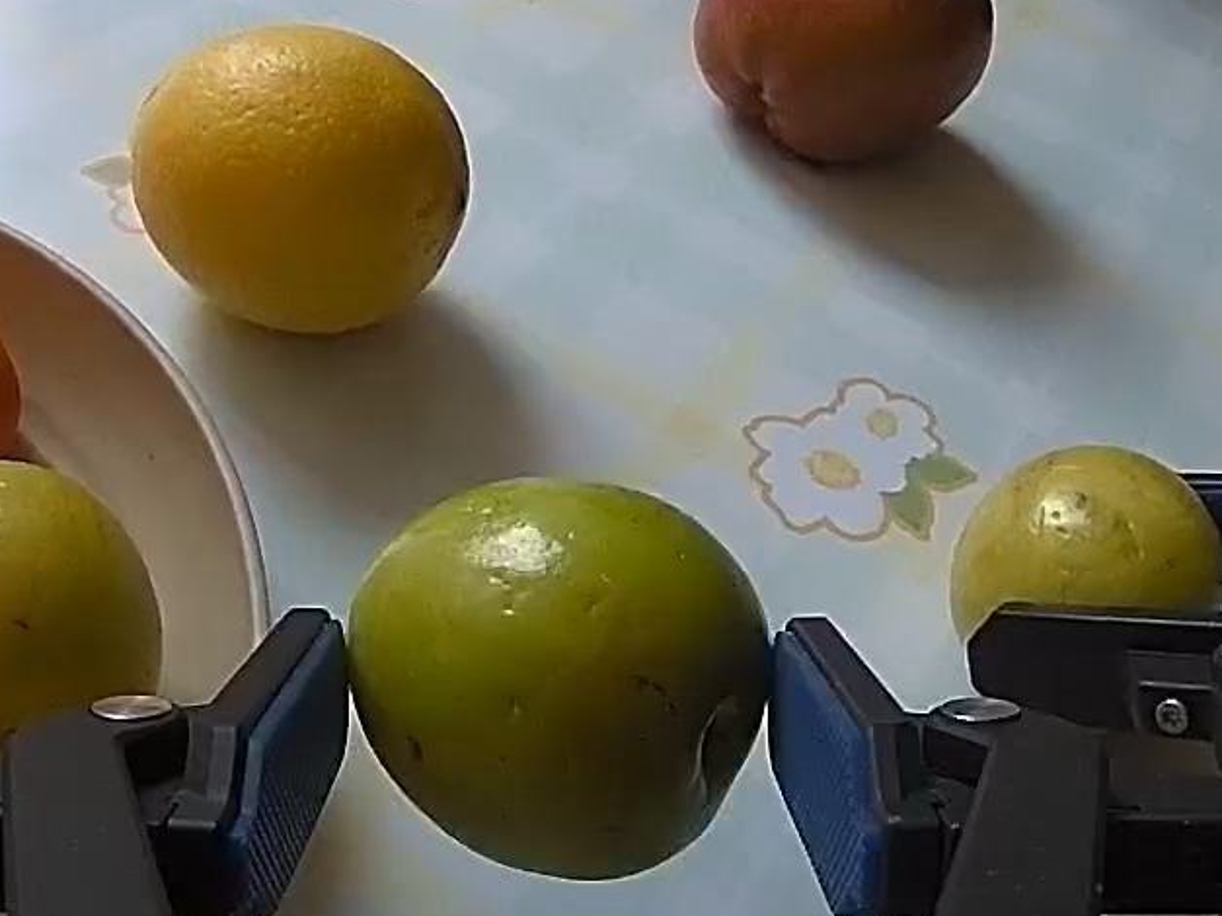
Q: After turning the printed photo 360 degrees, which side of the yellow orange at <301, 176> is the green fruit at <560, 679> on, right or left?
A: right
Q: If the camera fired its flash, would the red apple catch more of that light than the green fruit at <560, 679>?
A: no
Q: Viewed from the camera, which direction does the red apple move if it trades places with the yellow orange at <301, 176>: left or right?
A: left
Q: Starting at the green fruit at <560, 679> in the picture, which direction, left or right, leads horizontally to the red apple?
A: right
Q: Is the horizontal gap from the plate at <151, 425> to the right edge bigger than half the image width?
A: yes
